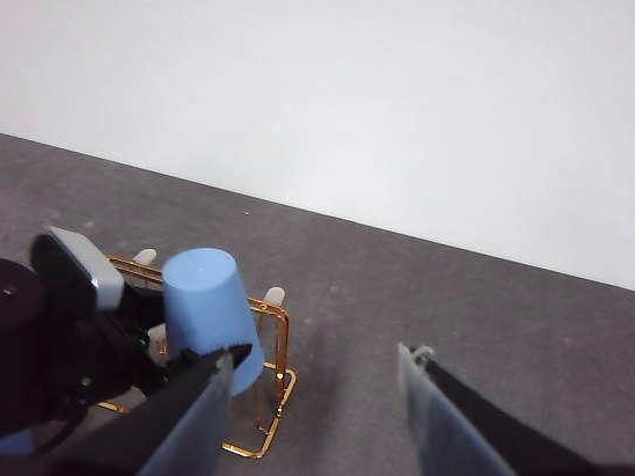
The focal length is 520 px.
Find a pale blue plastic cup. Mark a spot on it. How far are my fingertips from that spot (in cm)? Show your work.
Where the fingertips would meet: pixel (330, 385), depth ≈ 12.3 cm
Pale blue plastic cup: pixel (207, 313), depth ≈ 33.6 cm
Forward = object depth − fingertip depth = 33.6 − 12.3 = 21.3 cm
Right of the fingertips ≈ -7.7 cm
Down from the fingertips ≈ 0.5 cm
Distance = √(forward² + right² + down²) = √(21.3² + (-7.7)² + 0.5²) = 22.7 cm
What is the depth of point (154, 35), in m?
0.826
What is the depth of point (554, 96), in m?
0.730
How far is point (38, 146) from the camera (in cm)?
100.6
